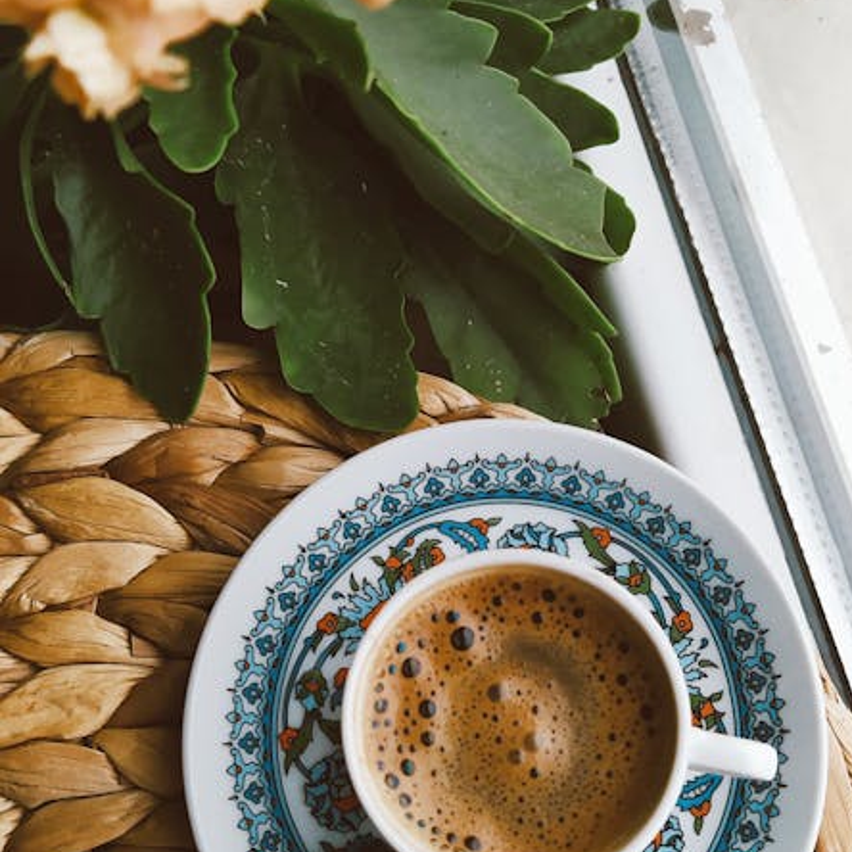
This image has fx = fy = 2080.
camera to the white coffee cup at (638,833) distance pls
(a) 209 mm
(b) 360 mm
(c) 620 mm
(b)
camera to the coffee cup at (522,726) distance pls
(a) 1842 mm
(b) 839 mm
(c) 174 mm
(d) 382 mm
(d)
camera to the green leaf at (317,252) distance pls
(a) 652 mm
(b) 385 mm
(b)
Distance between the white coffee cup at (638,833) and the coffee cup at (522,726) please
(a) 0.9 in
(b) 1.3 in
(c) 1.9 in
(b)
